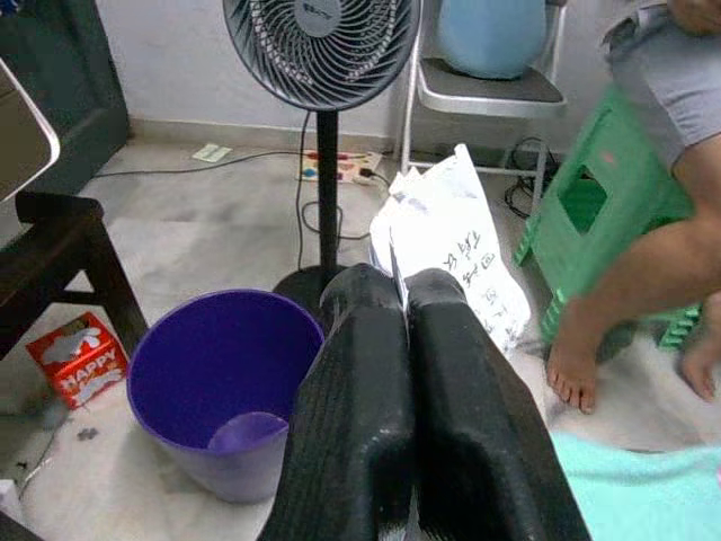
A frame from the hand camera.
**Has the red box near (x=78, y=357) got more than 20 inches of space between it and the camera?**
Yep

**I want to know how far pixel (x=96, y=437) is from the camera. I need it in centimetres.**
86.3 centimetres.

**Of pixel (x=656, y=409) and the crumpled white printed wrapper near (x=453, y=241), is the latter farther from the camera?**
Nope

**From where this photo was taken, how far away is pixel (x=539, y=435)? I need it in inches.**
The depth is 2.4 inches.

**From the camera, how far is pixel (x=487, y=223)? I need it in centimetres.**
About 12.1 centimetres from the camera.

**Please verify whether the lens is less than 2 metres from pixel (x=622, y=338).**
Yep

